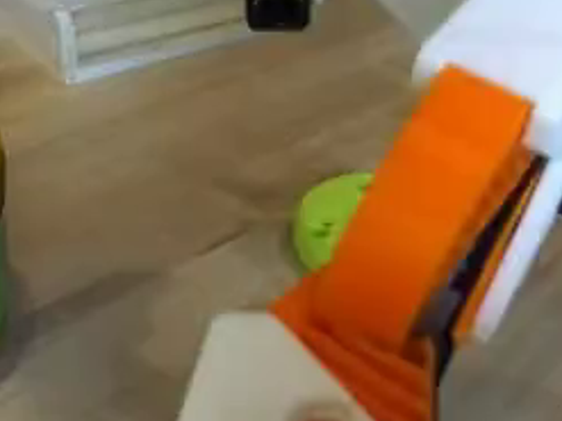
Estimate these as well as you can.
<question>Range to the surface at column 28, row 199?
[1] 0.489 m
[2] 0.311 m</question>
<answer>1</answer>
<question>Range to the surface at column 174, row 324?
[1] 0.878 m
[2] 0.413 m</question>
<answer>2</answer>
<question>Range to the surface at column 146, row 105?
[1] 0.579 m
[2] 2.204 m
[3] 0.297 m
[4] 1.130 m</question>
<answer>1</answer>
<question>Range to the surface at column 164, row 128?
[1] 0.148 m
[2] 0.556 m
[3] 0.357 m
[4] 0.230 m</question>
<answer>2</answer>
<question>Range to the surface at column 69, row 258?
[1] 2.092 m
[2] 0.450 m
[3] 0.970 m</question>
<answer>2</answer>
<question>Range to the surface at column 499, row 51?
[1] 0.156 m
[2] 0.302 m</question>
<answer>1</answer>
